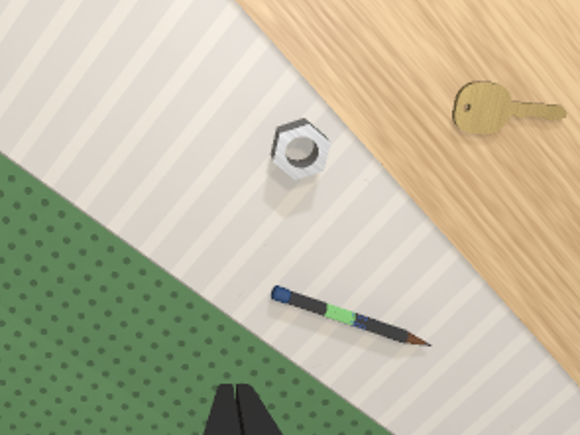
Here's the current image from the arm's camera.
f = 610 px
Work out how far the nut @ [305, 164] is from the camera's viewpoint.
31.8 cm
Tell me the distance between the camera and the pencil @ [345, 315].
35.6 cm
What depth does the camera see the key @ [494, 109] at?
32.3 cm
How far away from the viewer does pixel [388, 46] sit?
30.7 cm
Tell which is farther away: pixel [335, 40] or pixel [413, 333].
pixel [413, 333]
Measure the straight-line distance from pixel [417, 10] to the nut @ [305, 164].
9.1 cm
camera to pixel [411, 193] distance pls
33.9 cm
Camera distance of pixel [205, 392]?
134.0 cm
